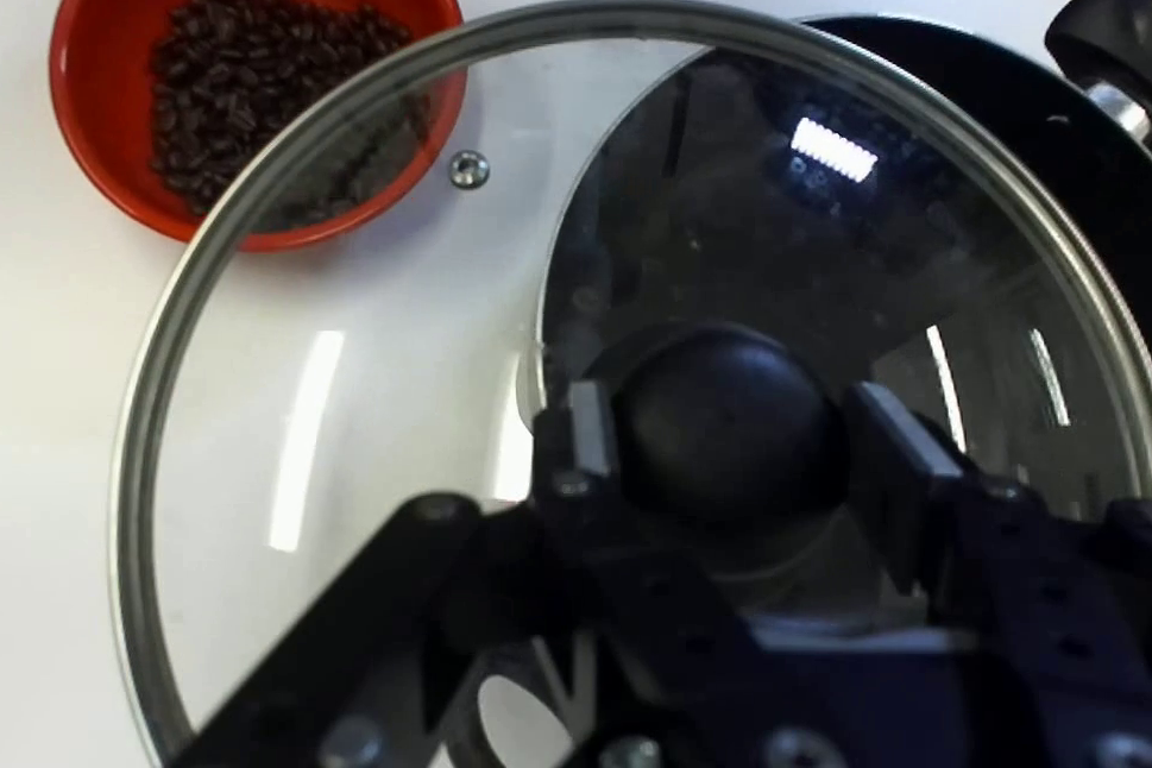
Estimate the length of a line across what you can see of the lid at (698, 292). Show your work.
Actual size ≈ 23.6 cm
Edge pixels: (120, 437), (1056, 204)
Size in the image = √((1056 − 120)² + (437 − 204)²) = 965 px
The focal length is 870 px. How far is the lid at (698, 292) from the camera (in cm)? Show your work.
Depth = focal length × actual size / size in the image = 870 × 23.6 / 965 = 21.3 cm
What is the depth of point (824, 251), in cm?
22.8
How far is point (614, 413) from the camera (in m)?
0.165
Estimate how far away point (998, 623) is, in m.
0.092
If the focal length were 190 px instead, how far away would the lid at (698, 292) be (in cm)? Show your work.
Depth = focal length × actual size / size in the image = 190 × 23.6 / 965 = 4.6 cm
